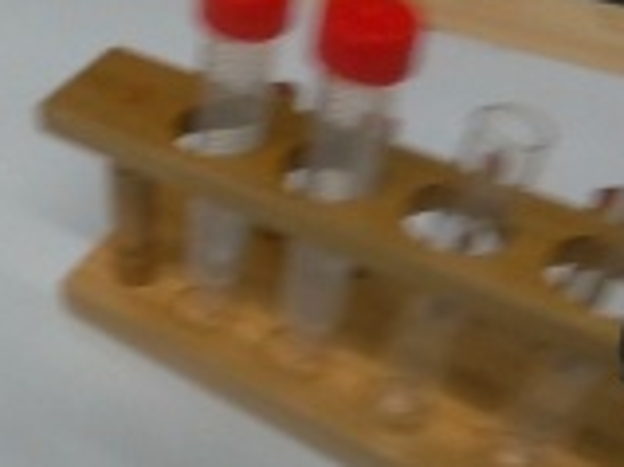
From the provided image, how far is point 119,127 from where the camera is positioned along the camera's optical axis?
0.682ft

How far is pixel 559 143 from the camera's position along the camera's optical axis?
356 millimetres

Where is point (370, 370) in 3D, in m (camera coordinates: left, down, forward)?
(-0.015, 0.038, 0.251)

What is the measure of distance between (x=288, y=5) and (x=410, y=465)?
12.4 cm

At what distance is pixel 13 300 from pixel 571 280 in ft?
0.559

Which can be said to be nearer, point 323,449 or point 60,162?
point 323,449

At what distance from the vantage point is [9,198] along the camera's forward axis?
30.5 cm

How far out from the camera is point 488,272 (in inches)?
7.31

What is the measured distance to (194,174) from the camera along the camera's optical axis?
0.659ft

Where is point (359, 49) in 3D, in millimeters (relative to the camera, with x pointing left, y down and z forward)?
(-8, -35, 163)

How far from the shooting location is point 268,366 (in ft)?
0.815

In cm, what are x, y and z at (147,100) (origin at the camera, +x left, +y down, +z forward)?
(4.3, -3.4, 21.7)

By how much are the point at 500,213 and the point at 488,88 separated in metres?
0.202

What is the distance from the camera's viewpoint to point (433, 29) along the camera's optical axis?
1.470 feet

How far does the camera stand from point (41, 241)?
292mm

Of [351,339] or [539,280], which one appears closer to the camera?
[539,280]

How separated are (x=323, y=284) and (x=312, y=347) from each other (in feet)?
0.099

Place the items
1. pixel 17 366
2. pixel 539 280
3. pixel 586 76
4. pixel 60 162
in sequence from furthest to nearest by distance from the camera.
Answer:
pixel 586 76 > pixel 60 162 > pixel 17 366 > pixel 539 280

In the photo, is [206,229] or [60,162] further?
[60,162]

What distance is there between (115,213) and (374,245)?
0.087 m

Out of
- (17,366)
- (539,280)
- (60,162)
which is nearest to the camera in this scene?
(539,280)

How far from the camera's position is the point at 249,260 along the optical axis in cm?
27.4

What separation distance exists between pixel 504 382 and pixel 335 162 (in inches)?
3.81
